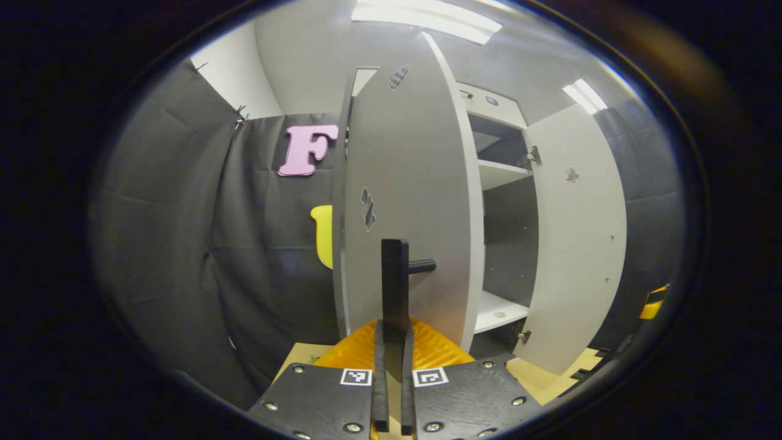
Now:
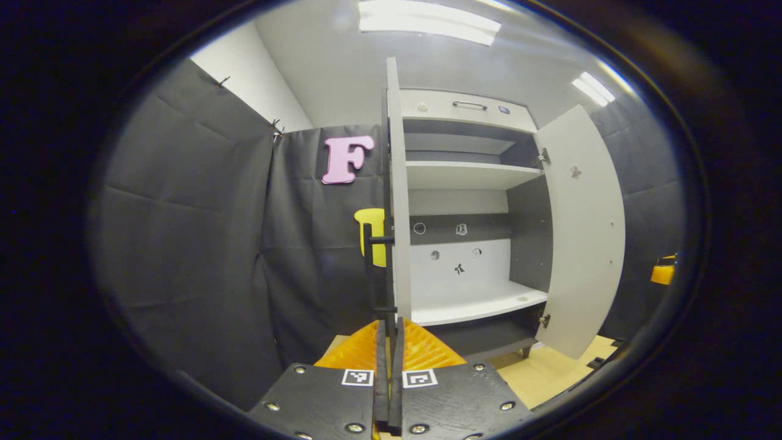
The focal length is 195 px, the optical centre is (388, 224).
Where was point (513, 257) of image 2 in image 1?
[488, 266]
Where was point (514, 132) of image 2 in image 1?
[501, 126]
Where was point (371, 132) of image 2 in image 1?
[337, 121]
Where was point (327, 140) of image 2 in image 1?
[290, 128]
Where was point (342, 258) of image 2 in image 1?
[296, 260]
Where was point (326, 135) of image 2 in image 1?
[289, 123]
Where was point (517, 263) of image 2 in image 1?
[492, 272]
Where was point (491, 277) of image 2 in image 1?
hidden
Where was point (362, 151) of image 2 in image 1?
[326, 141]
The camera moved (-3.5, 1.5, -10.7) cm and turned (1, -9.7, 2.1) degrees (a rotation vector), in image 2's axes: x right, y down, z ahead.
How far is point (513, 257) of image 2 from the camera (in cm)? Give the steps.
In image 1: (488, 266)
Lens distortion: too large to triangulate
Depth by eye ≈ 70.0 cm
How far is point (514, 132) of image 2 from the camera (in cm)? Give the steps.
In image 1: (501, 126)
Lens distortion: too large to triangulate
Depth by eye ≈ 48.6 cm
